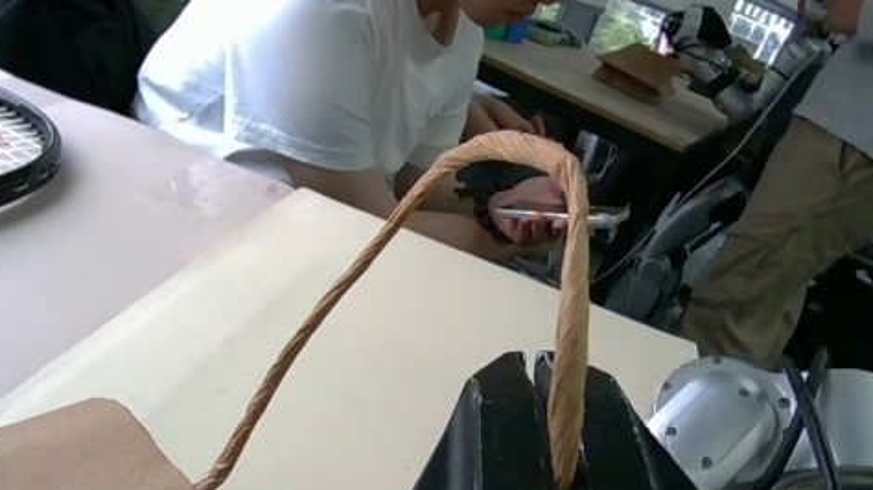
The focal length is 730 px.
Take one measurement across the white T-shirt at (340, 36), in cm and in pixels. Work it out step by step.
Actual span ≈ 40.6 cm
Edge pixels: (161, 40), (482, 34)
Span in pixels = √((482 - 161)² + (40 - 34)²) = 321 px
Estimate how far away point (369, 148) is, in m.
0.791
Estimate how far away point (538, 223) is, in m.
0.820
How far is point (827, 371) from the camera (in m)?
0.305
